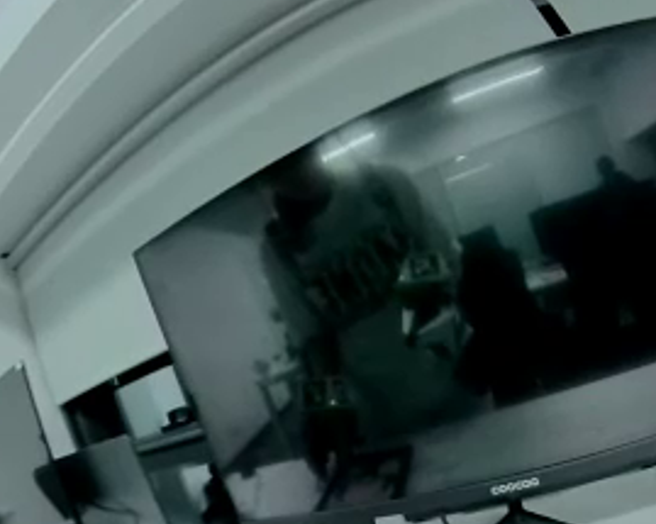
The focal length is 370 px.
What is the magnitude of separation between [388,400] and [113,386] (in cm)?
118.0

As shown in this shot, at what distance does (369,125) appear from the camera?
1.079 ft

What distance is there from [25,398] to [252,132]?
2.416 ft

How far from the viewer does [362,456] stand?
12.21 inches

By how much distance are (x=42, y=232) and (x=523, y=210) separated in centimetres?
133.4

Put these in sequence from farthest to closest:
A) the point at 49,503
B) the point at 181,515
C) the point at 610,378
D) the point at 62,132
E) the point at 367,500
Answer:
1. the point at 181,515
2. the point at 62,132
3. the point at 49,503
4. the point at 367,500
5. the point at 610,378

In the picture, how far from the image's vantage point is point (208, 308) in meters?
0.363

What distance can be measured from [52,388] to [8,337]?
243mm

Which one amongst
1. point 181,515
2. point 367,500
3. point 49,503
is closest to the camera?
point 367,500

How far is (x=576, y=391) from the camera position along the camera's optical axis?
0.265 metres

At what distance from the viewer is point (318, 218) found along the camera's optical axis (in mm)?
335

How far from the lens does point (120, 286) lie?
94.4cm

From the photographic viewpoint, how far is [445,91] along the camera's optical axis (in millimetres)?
313

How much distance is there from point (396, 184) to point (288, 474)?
0.296 metres

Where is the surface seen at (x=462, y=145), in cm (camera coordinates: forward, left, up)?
(30.6, -10.8, 9.8)

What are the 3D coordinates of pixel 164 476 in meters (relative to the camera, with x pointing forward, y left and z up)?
(0.944, 0.520, -0.655)

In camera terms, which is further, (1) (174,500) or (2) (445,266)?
(1) (174,500)

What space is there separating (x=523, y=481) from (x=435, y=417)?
101 mm

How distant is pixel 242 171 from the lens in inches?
33.66

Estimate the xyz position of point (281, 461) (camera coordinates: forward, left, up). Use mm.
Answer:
(332, 45, -202)

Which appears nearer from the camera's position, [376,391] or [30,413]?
[376,391]

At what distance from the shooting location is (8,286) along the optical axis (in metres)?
1.080

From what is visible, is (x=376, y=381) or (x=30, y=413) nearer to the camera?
(x=376, y=381)
